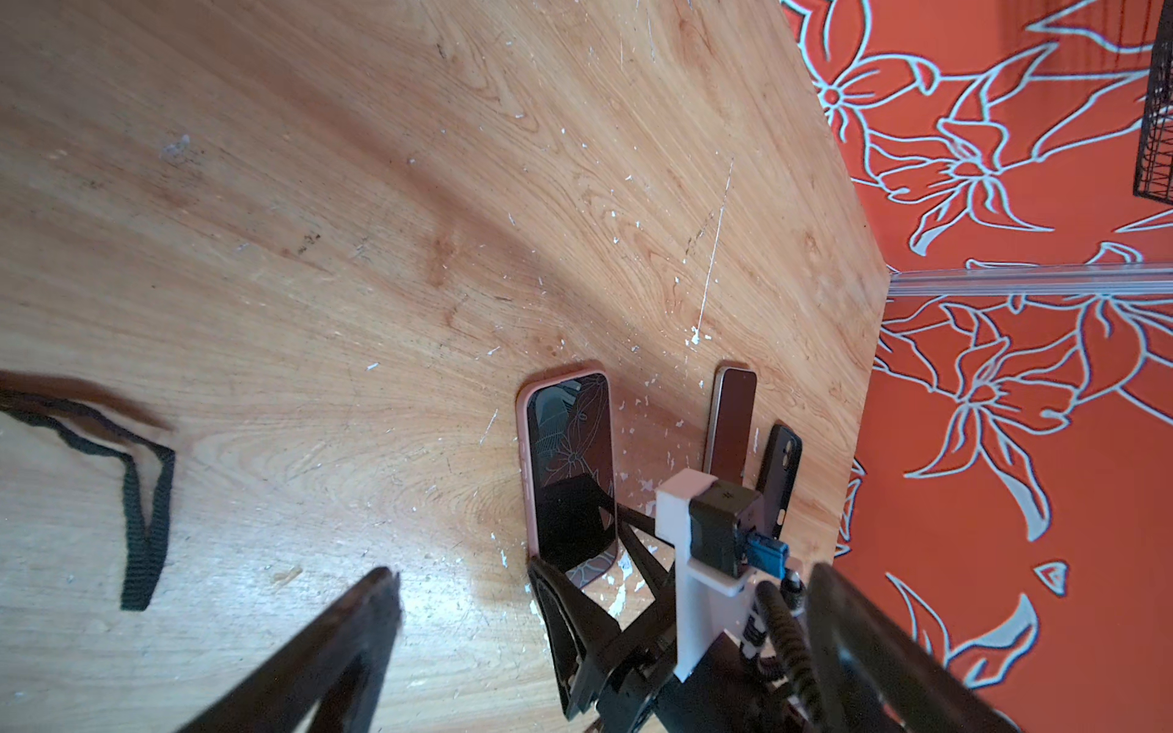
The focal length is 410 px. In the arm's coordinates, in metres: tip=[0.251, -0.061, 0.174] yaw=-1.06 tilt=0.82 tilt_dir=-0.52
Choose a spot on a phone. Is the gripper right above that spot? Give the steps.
Phone: at (569, 468)
Spot straight below the gripper: (383, 440)
Gap right in the picture ≈ 0.115 m
Gap up in the picture ≈ -0.039 m
Picture right, in the arm's axes = (cos(yaw), sin(yaw)) = (cos(-1.06), sin(-1.06)) = (0.489, -0.872)
Picture up, in the arm's axes = (-sin(yaw), cos(yaw)) = (0.872, 0.489)
Move = gap right × picture right + gap up × picture up = 0.115 × (0.489, -0.872) + (-0.039) × (0.872, 0.489) = (0.022, -0.119) m
Goal = tip + move = (0.251, -0.061) + (0.022, -0.119) = (0.273, -0.180) m
Distance to move = √(0.022² + (-0.119)²) = 0.121 m
Lined up (within 0.02 m)? 0.121 ≥ 0.02, so no
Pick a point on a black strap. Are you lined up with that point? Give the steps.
Black strap: at (145, 567)
Spot straight below the gripper: (383, 440)
Gap right in the picture ≈ -0.086 m
Gap up in the picture ≈ -0.030 m
Picture right, in the arm's axes = (cos(yaw), sin(yaw)) = (cos(-1.06), sin(-1.06)) = (0.489, -0.872)
Picture up, in the arm's axes = (-sin(yaw), cos(yaw)) = (0.872, 0.489)
Move = gap right × picture right + gap up × picture up = -0.086 × (0.489, -0.872) + (-0.030) × (0.872, 0.489) = (-0.068, 0.060) m
Goal = tip + move = (0.251, -0.061) + (-0.068, 0.060) = (0.183, -0.001) m
Distance to move = √((-0.068)² + 0.060²) = 0.091 m
Lined up (within 0.02 m)? 0.091 ≥ 0.02, so no
